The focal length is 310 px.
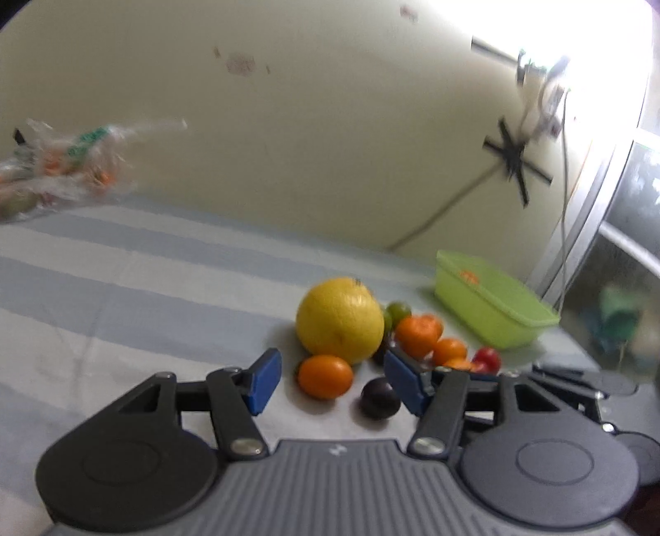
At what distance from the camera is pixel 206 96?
339 mm

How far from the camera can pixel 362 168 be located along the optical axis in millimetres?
457

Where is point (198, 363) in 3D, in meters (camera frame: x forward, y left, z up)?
(0.181, 0.090, -0.052)

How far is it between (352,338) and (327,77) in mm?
369

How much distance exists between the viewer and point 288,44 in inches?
12.88

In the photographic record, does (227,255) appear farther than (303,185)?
No

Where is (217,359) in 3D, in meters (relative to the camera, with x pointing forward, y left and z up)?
(0.191, 0.080, -0.051)

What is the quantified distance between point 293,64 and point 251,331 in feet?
1.183

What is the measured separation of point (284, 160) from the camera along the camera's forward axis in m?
0.421

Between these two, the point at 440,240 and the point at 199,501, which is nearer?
the point at 199,501

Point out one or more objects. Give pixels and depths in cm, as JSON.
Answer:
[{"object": "big yellow citrus", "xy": [340, 320], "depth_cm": 20.1}, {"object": "dark plum", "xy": [380, 398], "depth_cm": 18.7}, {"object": "green basket", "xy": [495, 313], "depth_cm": 32.1}]

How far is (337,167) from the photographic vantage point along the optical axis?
1.465 feet

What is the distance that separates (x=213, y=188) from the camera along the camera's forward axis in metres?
0.413

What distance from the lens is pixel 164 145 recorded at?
35.7 cm

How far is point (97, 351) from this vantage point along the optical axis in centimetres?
15.0

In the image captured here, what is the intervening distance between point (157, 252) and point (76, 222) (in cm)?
12.5

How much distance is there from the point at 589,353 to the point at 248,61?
0.911m
